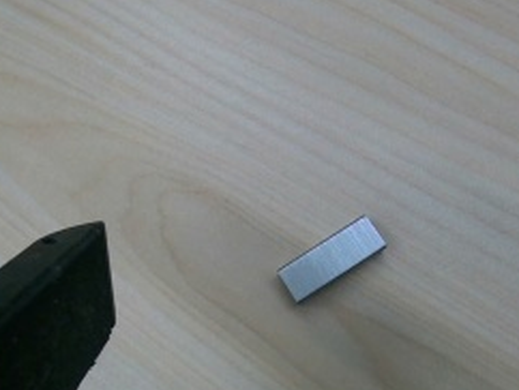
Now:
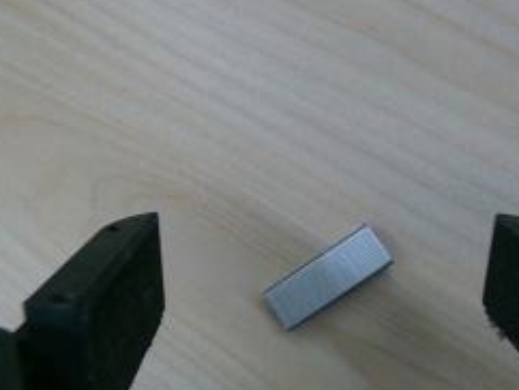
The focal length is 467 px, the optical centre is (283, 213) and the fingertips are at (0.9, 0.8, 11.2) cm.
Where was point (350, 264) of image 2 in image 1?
[350, 248]
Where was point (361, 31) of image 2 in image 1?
[361, 57]
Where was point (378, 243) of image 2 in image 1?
[374, 230]
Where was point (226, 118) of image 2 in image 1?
[246, 127]
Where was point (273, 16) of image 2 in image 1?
[287, 43]
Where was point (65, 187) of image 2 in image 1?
[106, 183]
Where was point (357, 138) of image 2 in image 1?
[356, 145]
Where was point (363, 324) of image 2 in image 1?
[360, 300]
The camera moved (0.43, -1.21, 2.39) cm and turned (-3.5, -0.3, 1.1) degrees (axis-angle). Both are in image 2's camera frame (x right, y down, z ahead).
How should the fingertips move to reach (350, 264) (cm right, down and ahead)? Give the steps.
Match in image 1: (350, 248)
Lens distortion: small
With the camera's turn undone = (350, 248) rotated by (3.5, 0.3, -1.1) degrees = (353, 218)
Shift in y = 218 − 264 = -46 px
Pixels from centre = 218 − 213 = 5 px
Depth = (focal length × move down − pixels from centre × move ahead) ÷ shift = (467 × (-1.21) − 5 × 2.39) ÷ (-46) = (-565.07 − 11.95) ÷ (-46) = -577.02 ÷ (-46) = 12.5 cm
Right of the camera = (x − centre x) × depth ÷ focal length = (350 − 283) × 12.5 ÷ 467 = 1.8 cm
Down from the camera = (y − centre y) × depth ÷ focal length = (264 − 213) × 12.5 ÷ 467 = 1.4 cm
From the fingertips = (right, down, depth) − fingertips = (1.8, 1.4, 12.5) − (0.9, 0.8, 11.2) = (0.9, 0.6, 1.3) cm
Is that point where the fingertips would close? maybe
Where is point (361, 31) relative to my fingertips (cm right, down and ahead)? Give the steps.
Match in image 1: (361, 57)
Lens distortion: small
With the camera's turn undone = (361, 57) rotated by (3.5, 0.3, -1.1) degrees = (362, 23)
Shift in y = 23 − 31 = -8 px, too small to triangulate
Depth ≈ 14.7 cm
Right of the camera = (x − centre x) × depth ÷ focal length = (361 − 283) × 14.7 ÷ 467 = 2.5 cm
Down from the camera = (y − centre y) × depth ÷ focal length = (31 − 213) × 14.7 ÷ 467 = -5.7 cm
From the fingertips = (right, down, depth) − fingertips = (2.5, -5.7, 14.7) − (0.9, 0.8, 11.2) = (1.6, -6.5, 3.5) cm
Is that point where the fingertips would close? no
